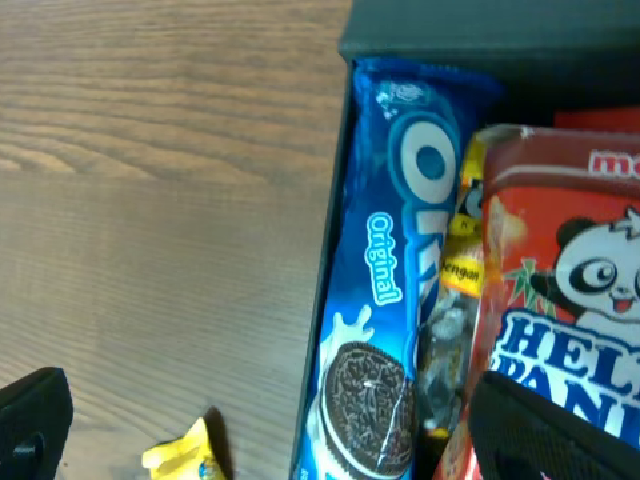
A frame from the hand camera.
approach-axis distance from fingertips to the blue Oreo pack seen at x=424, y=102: 10 centimeters
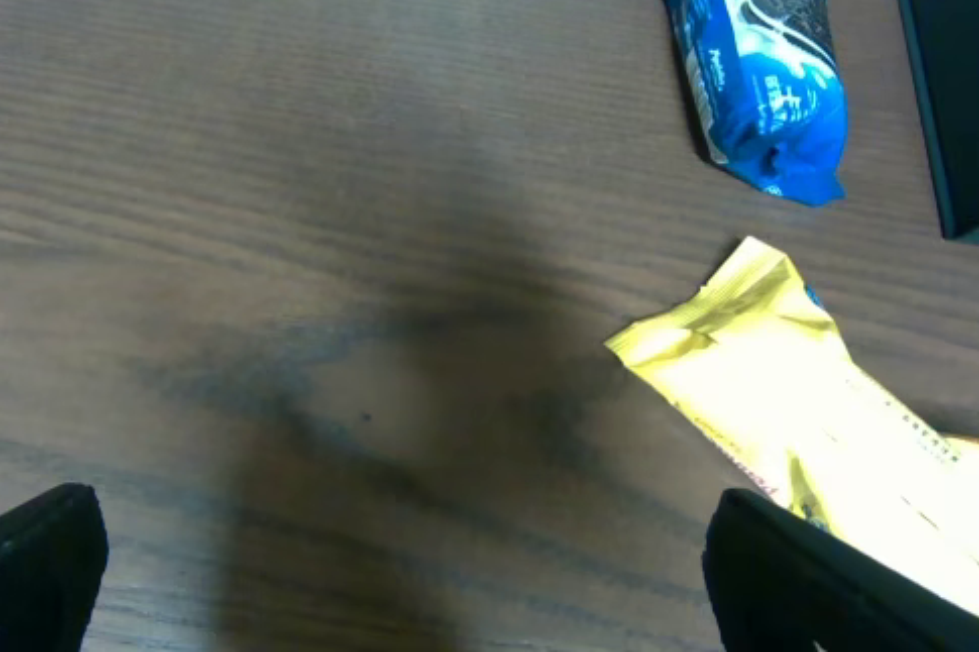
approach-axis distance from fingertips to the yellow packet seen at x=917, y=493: 6 centimeters
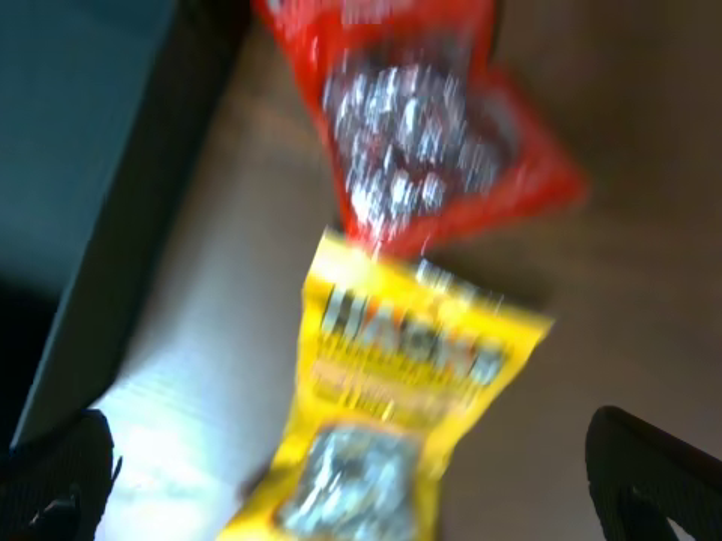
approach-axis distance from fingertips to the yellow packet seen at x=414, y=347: 12 centimeters
